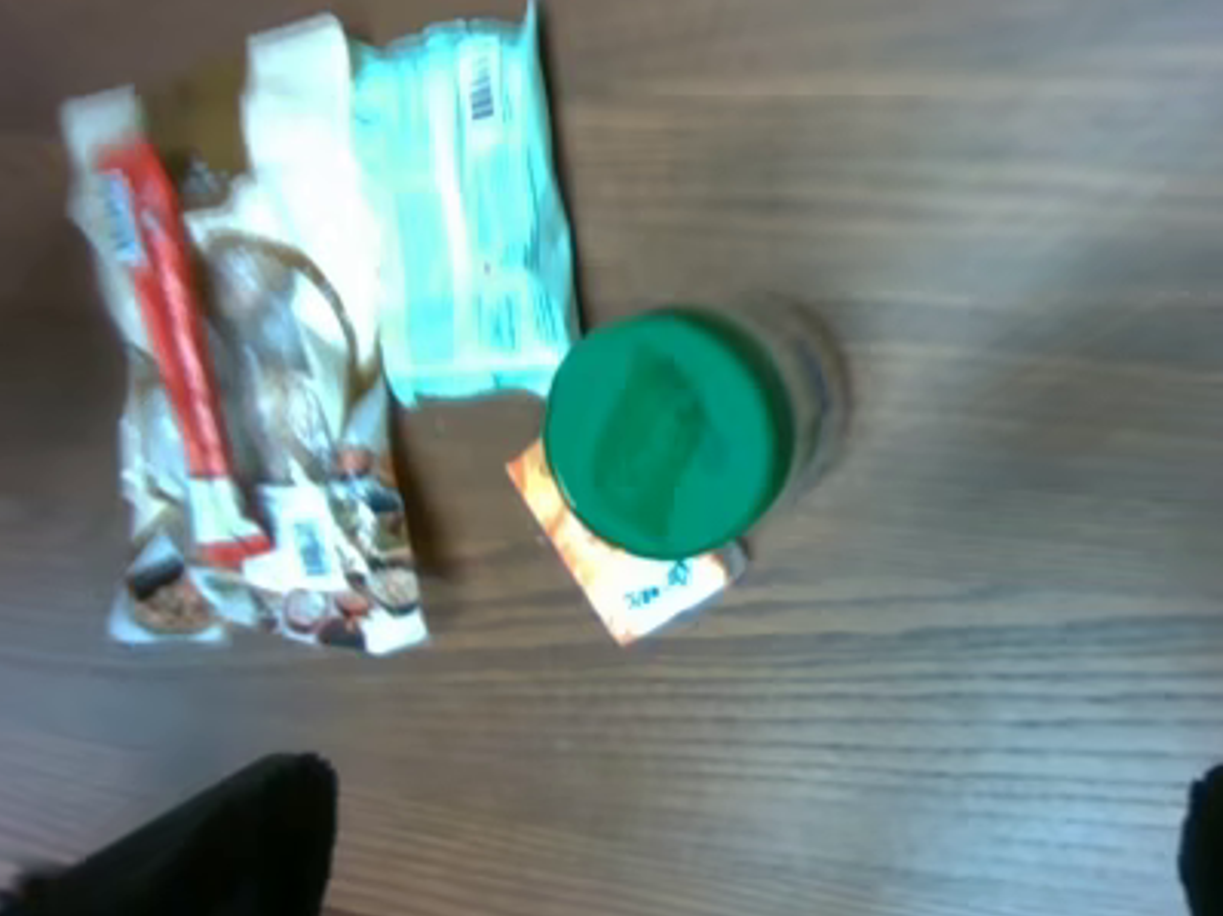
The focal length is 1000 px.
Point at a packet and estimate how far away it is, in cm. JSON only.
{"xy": [225, 219], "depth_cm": 35.7}
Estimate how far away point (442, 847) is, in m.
0.424
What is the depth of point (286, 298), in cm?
35.8
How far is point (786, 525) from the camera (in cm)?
34.4
